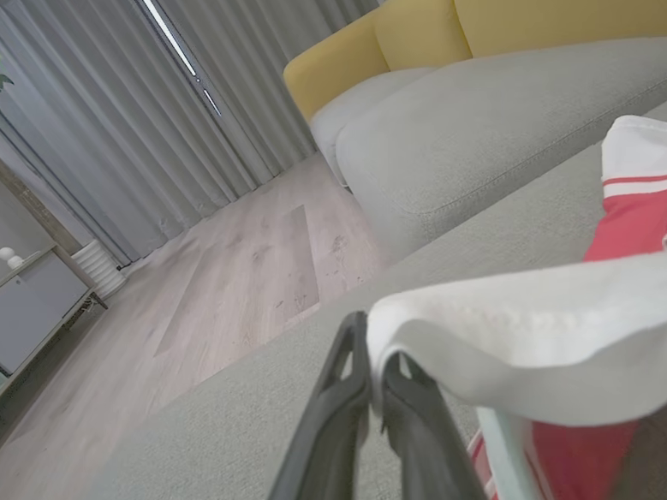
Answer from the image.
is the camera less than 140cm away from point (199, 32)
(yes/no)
no
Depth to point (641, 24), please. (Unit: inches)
28.8
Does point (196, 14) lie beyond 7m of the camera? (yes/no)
no
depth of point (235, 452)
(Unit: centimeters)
29.0
